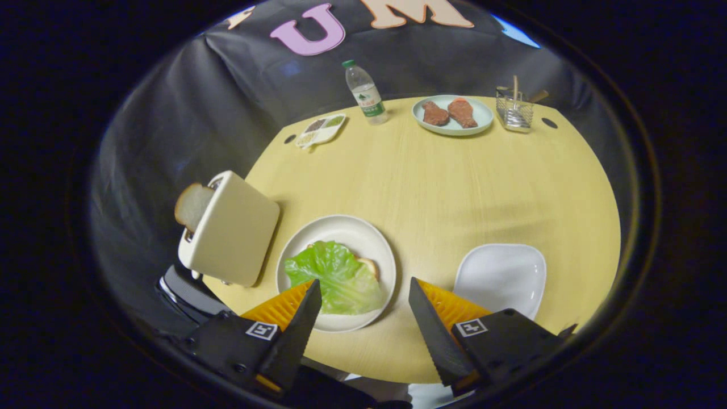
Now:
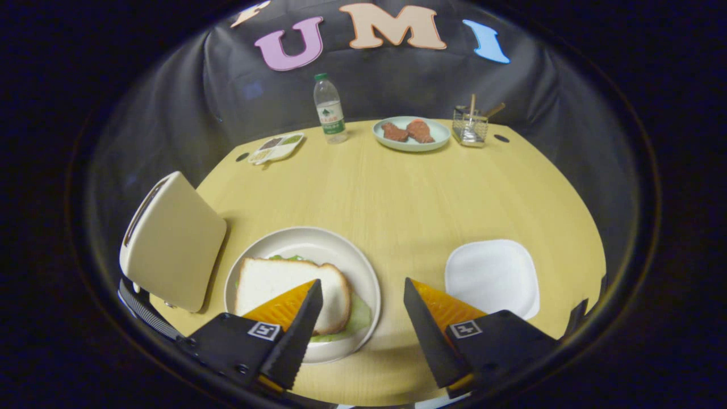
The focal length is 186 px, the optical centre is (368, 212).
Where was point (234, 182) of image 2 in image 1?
[283, 166]
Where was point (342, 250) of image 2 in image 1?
[373, 238]
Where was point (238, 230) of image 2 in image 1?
[290, 212]
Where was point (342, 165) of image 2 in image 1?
[383, 150]
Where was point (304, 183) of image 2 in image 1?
[347, 169]
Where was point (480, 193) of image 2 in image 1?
[516, 187]
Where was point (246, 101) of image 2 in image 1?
[283, 86]
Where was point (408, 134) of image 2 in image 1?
[449, 115]
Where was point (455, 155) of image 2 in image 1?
[498, 140]
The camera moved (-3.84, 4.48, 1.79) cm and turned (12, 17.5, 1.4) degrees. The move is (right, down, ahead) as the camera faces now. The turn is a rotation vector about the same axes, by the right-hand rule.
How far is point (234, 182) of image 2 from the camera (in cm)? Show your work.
In image 1: (283, 166)
Lens distortion: too large to triangulate
Depth by eye ~ 42.7 cm
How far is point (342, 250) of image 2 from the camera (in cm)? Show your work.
In image 1: (373, 238)
Lens distortion: too large to triangulate
Depth by eye ~ 23.5 cm
